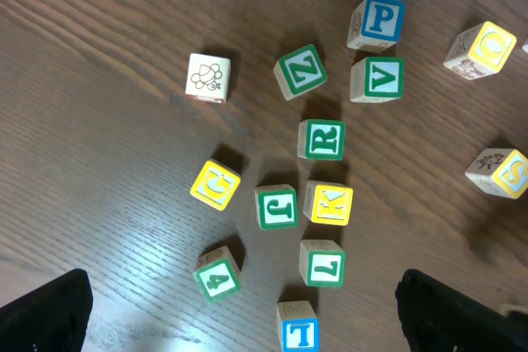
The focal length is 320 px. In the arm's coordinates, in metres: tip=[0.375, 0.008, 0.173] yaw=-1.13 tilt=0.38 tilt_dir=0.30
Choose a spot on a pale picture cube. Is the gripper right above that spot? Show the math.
Pale picture cube: pixel (207, 67)
Going straight down, the gripper lands at: (229, 204)
Offset right in the image ≈ -0.016 m
Offset up in the image ≈ 0.102 m
Image right, in the arm's axes = (cos(yaw), sin(yaw)) = (cos(-1.13), sin(-1.13)) = (0.427, -0.904)
Image up, in the arm's axes = (-sin(yaw), cos(yaw)) = (0.904, 0.427)
Move = offset right * image right + offset up * image up = -0.016 * (0.427, -0.904) + 0.102 * (0.904, 0.427) = (0.085, 0.058) m
Goal = tip + move = (0.375, 0.008) + (0.085, 0.058) = (0.460, 0.066) m
Length of the move = sqrt(0.085^2 + 0.058^2) = 0.103 m
Lined up (within 0.02 m)? 0.103 >= 0.02, so no
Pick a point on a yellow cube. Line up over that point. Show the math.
Yellow cube: pixel (216, 182)
Going straight down, the gripper lands at: (229, 204)
Offset right in the image ≈ -0.010 m
Offset up in the image ≈ 0.017 m
Image right, in the arm's axes = (cos(yaw), sin(yaw)) = (cos(-1.13), sin(-1.13)) = (0.427, -0.904)
Image up, in the arm's axes = (-sin(yaw), cos(yaw)) = (0.904, 0.427)
Move = offset right * image right + offset up * image up = -0.010 * (0.427, -0.904) + 0.017 * (0.904, 0.427) = (0.011, 0.016) m
Goal = tip + move = (0.375, 0.008) + (0.011, 0.016) = (0.386, 0.024) m
Length of the move = sqrt(0.011^2 + 0.016^2) = 0.019 m
Lined up before the move (within 0.02 m)? 0.019 < 0.02, so yes
